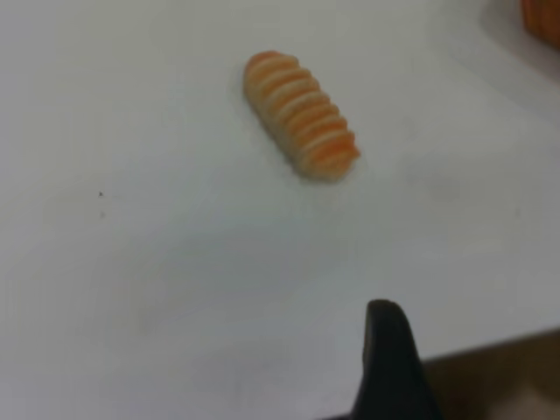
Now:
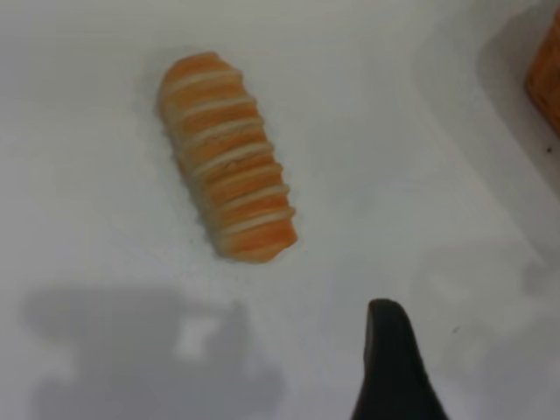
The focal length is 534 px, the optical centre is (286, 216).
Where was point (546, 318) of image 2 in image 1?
out of view
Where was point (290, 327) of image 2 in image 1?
[370, 226]
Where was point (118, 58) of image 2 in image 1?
[214, 86]
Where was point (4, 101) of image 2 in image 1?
[148, 124]
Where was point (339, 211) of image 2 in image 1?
[389, 145]
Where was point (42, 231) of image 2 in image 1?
[184, 193]
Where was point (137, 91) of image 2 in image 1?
[230, 102]
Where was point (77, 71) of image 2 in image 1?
[190, 99]
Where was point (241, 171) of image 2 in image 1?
[305, 110]
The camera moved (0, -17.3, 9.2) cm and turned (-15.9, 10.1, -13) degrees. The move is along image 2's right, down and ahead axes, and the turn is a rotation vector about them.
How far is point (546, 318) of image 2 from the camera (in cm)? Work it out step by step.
In image 1: out of view, so can't triangulate
Depth by eye ≈ 37.7 cm
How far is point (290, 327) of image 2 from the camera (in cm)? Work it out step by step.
In image 1: (370, 226)
Lens distortion: small
Without the rotation = (370, 226) rotated by (15.9, -10.1, 13) degrees = (289, 85)
Shift in y = 85 - 327 = -242 px
Pixels from centre = 85 - 216 = -131 px
Depth = (focal length * move down - pixels from centre * move ahead) / shift = (534 * (-17.3) - (-131) * 9.2) / (-242) = (-9238.2 - (-1205.2)) / (-242) = -8033 / (-242) = 33.2 cm
